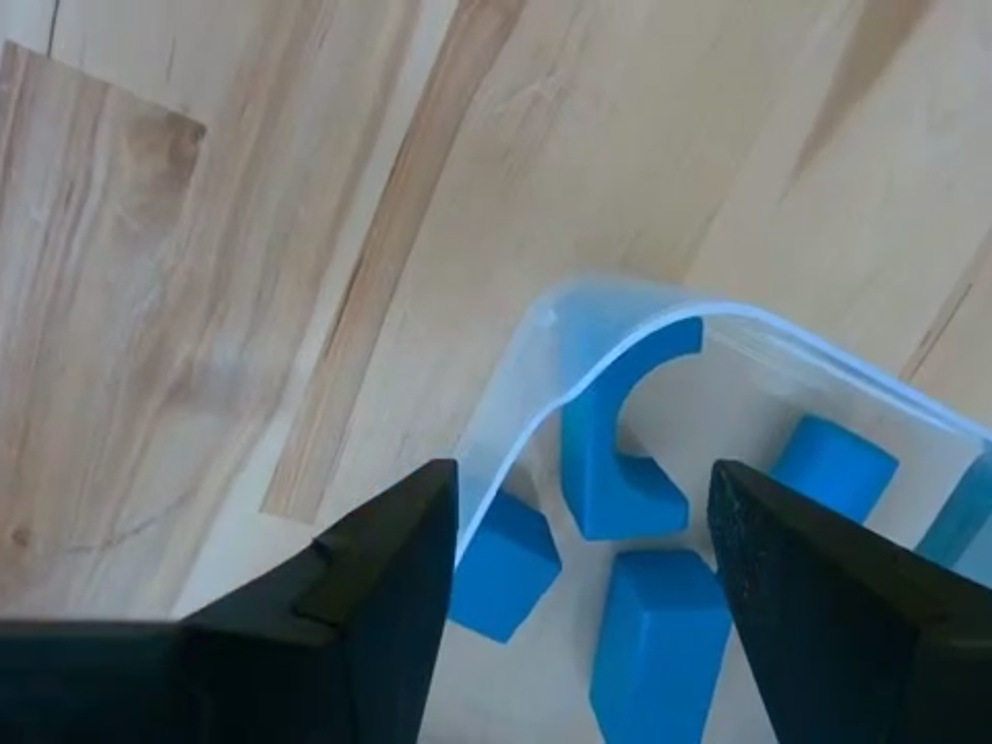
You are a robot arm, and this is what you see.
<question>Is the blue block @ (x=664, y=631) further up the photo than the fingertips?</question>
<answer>no</answer>
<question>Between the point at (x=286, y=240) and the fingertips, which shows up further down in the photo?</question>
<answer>the fingertips</answer>
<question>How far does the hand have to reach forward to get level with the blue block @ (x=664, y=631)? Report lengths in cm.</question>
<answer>6.3</answer>
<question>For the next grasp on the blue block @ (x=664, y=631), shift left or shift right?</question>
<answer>right</answer>
